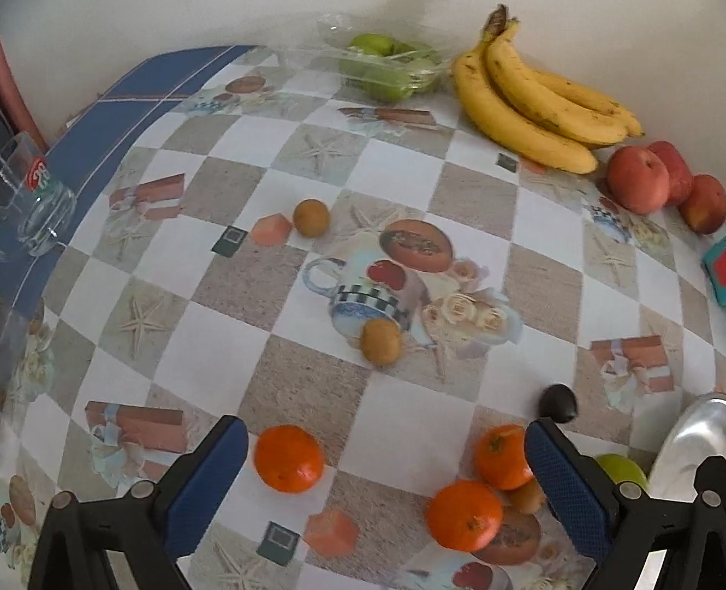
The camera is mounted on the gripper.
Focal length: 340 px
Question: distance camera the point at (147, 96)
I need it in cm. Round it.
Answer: about 34 centimetres

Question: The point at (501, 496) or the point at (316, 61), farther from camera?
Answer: the point at (316, 61)

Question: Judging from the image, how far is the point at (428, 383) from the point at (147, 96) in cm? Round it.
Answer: about 50 centimetres

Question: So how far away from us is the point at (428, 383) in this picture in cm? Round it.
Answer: about 19 centimetres

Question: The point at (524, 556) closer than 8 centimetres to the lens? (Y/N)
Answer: N

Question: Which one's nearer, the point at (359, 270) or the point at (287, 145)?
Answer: the point at (359, 270)

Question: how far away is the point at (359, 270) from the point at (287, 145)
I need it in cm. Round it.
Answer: about 14 centimetres

